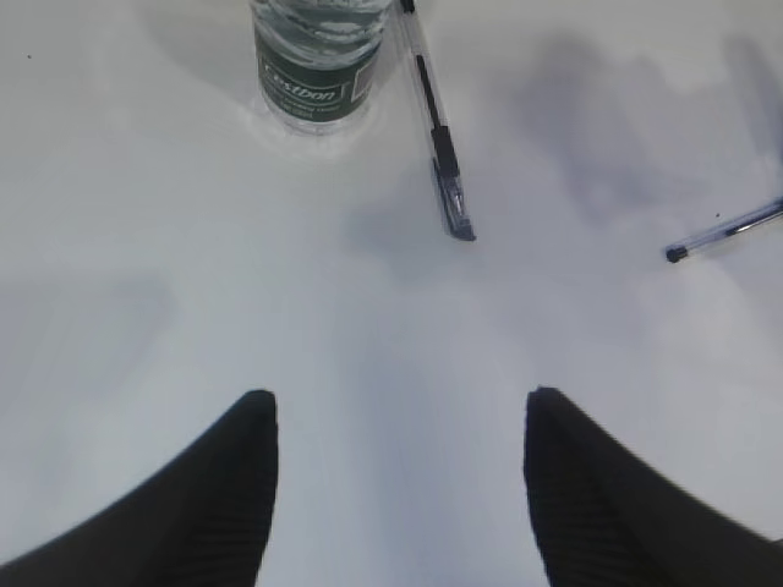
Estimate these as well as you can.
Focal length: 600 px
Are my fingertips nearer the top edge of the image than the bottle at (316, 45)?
no

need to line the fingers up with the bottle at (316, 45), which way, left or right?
left

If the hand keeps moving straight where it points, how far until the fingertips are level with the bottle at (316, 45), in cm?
approximately 16.4 cm

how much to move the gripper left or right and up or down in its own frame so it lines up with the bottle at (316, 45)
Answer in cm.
3.4 cm left, then 7.1 cm up

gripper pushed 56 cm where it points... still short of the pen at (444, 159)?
no

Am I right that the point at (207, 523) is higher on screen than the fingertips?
no

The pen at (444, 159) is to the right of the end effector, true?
yes

